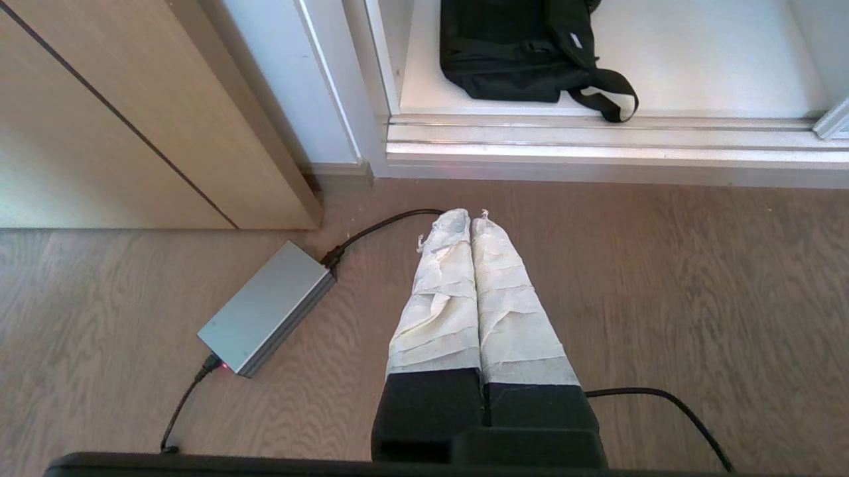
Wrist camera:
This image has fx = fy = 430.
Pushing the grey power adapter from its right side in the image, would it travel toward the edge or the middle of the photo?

the edge

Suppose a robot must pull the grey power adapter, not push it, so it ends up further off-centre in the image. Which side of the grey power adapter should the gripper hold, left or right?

left

